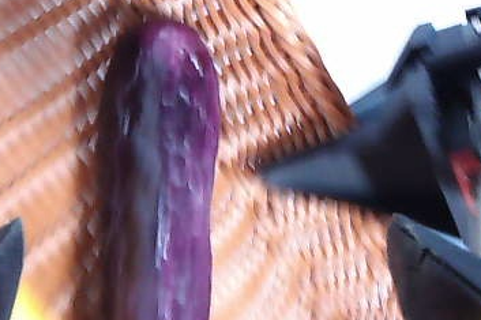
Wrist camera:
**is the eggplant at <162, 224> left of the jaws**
yes

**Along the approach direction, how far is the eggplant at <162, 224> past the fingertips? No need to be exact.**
8 cm

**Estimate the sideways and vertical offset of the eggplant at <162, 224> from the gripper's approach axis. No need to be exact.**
left: 2 cm, then down: 4 cm

